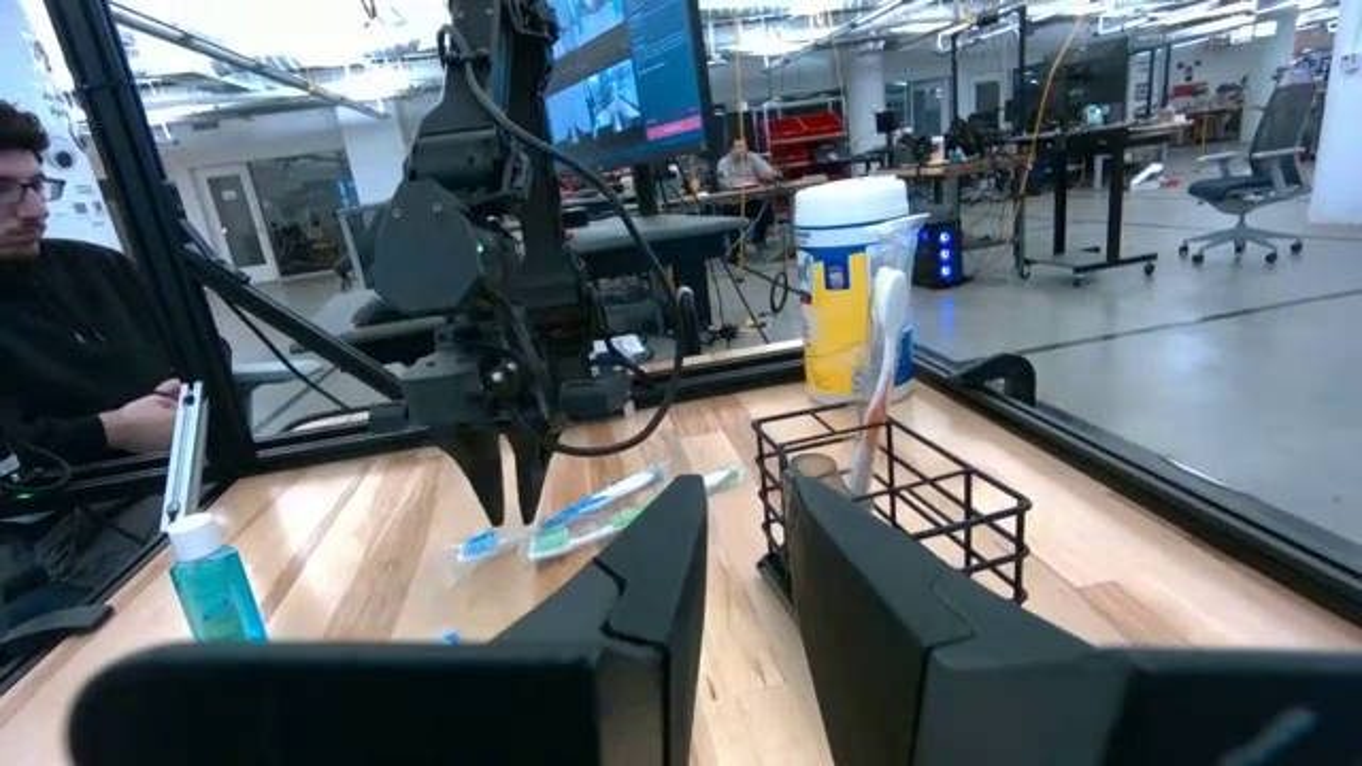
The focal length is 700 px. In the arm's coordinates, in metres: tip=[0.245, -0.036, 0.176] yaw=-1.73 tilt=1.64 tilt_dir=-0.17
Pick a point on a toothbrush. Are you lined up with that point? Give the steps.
Toothbrush: pixel (890, 284)
Where the gripper would land if lowered vertically: below the picture
Gap right in the picture ≈ 0.091 m
Gap up in the picture ≈ 0.241 m
Picture right, in the arm's axes = (cos(yaw), sin(yaw)) = (cos(-1.73), sin(-1.73)) = (-0.159, -0.987)
Picture up, in the arm's axes = (-sin(yaw), cos(yaw)) = (0.987, -0.159)
Move = gap right × picture right + gap up × picture up = 0.091 × (-0.159, -0.987) + 0.241 × (0.987, -0.159) = (0.223, -0.128) m
New position = tip + move = (0.245, -0.036) + (0.223, -0.128) = (0.468, -0.164) m
Distance to move = √(0.223² + (-0.128)²) = 0.257 m
Lined up (within 0.02 m)? 0.257 ≥ 0.02, so no
